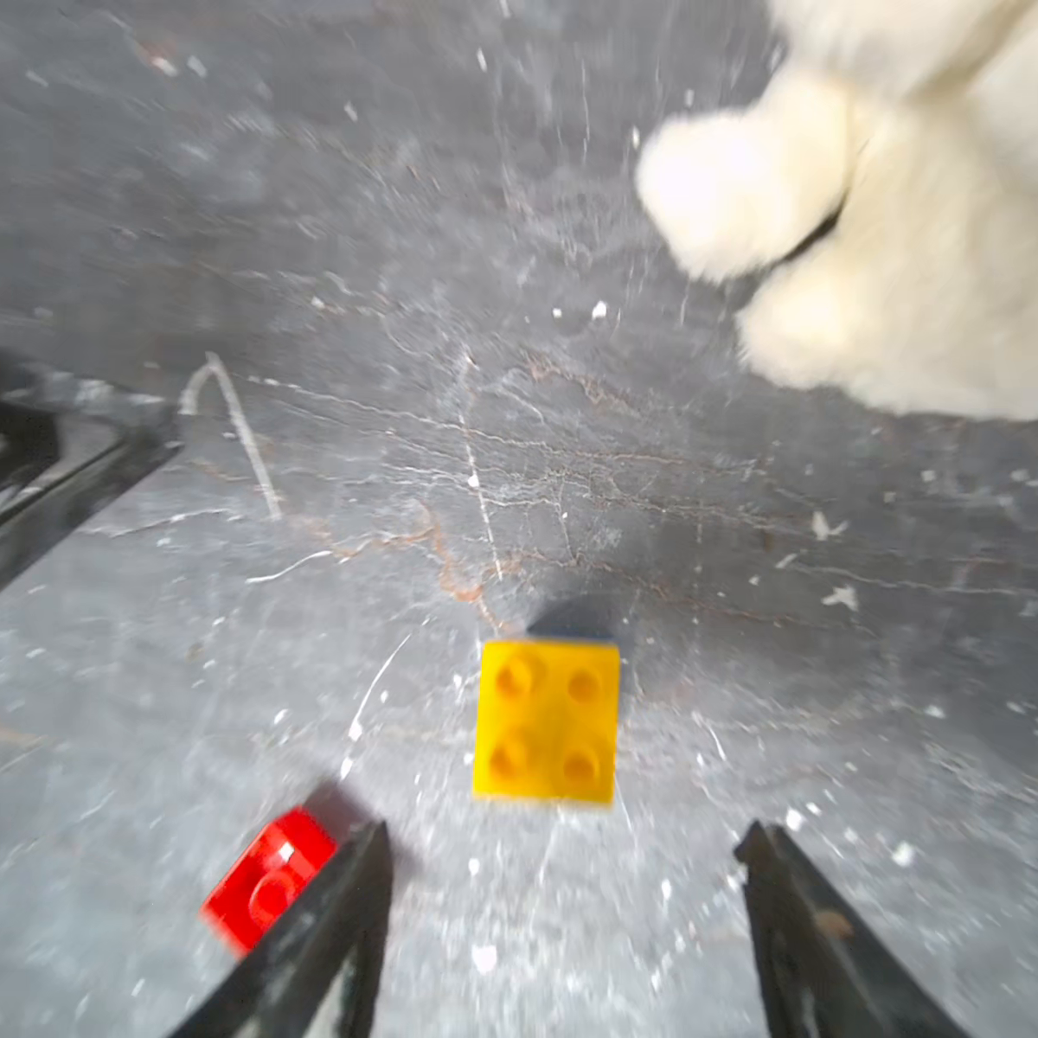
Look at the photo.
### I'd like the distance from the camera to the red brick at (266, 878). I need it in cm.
Around 18.3 cm.

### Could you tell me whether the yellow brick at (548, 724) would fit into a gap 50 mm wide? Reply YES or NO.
YES.

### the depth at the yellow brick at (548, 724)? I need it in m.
Maybe 0.131 m.

